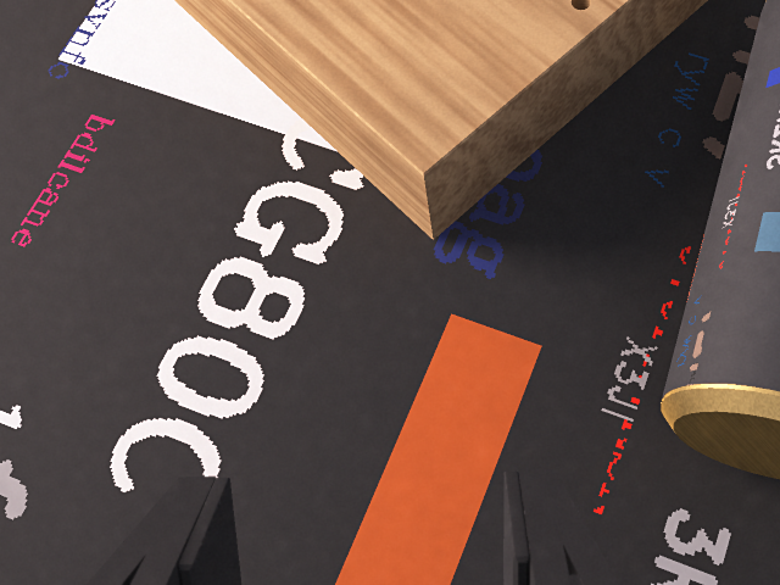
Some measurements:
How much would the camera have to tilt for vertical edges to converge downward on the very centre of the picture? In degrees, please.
24
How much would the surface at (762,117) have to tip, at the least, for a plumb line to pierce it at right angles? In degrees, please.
53
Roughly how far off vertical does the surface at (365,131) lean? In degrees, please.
1
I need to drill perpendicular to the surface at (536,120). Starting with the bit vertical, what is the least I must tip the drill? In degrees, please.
90
